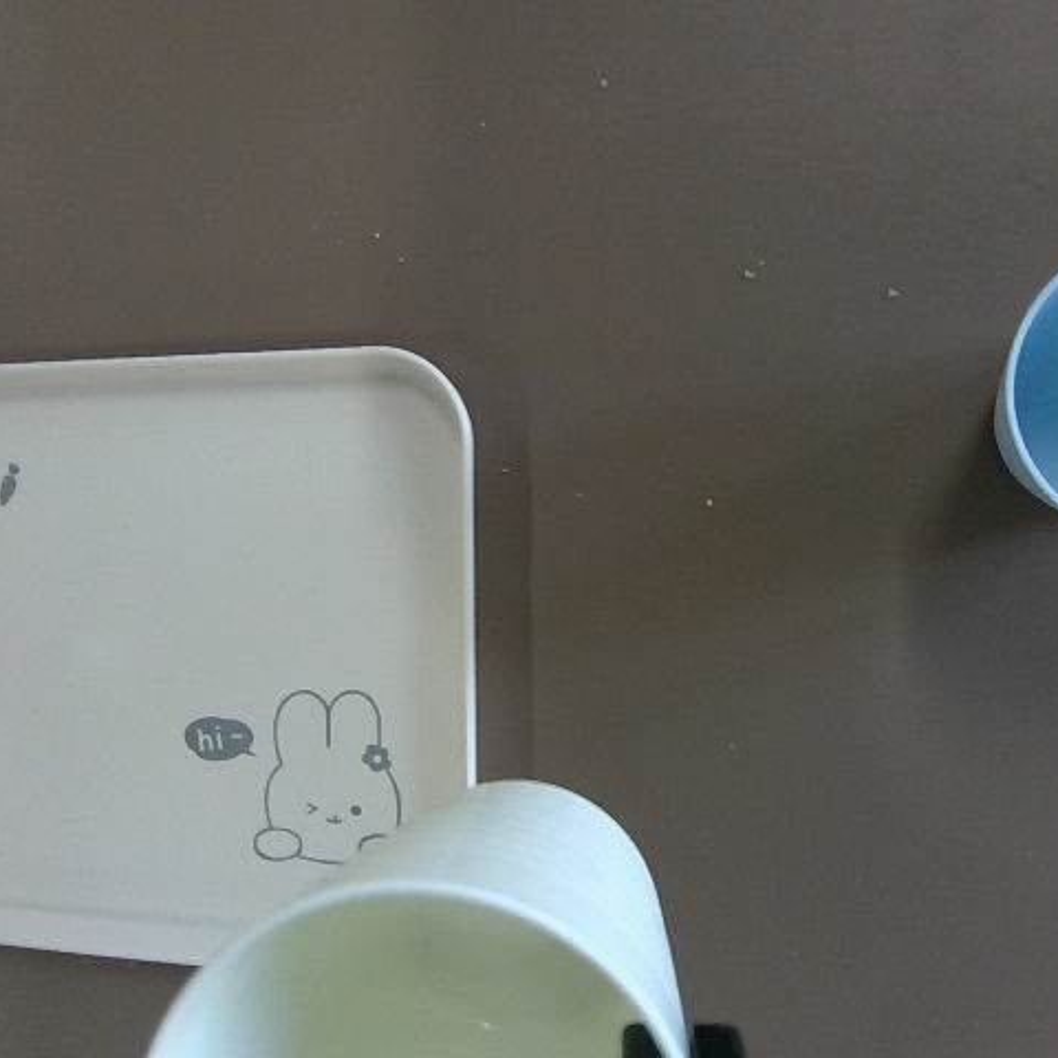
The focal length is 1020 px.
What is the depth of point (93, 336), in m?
0.39
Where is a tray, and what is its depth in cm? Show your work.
Pixel: (181, 574)
Opposite edges: (179, 358), (179, 962)
Size in pixels = 962 - 358 = 604 px
Actual size ≈ 22.5 cm
Depth = focal length * actual size / size in pixels = 1020 * 22.5 / 604 = 38.0 cm
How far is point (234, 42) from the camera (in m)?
0.38
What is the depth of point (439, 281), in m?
0.36
